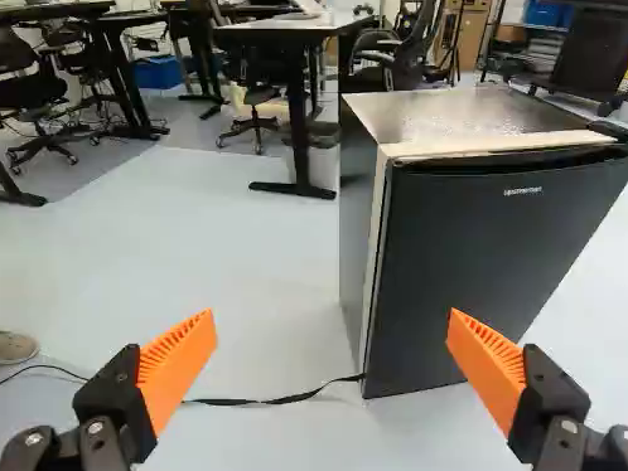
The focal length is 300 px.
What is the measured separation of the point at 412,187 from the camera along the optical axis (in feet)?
1.548

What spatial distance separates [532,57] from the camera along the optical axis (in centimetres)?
414.6

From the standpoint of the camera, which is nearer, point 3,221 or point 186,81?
point 3,221

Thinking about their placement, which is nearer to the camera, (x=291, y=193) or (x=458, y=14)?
(x=291, y=193)

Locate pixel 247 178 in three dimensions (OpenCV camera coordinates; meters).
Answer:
(-0.458, -0.395, 2.165)

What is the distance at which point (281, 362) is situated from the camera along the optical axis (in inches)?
40.98

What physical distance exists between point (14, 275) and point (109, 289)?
535mm

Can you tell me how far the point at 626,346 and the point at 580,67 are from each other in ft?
12.278

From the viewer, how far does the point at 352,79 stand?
2192mm

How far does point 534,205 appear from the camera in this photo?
518mm

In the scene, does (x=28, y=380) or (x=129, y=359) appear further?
(x=28, y=380)

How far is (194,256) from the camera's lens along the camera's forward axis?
5.013 ft

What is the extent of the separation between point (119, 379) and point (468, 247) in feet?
1.905

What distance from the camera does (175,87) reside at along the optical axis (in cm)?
458.4

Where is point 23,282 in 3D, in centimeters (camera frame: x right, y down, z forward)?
(-134.6, 22.3, 145.3)

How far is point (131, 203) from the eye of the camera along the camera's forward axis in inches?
77.92

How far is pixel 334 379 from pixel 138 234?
4.395 ft

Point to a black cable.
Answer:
(260, 402)
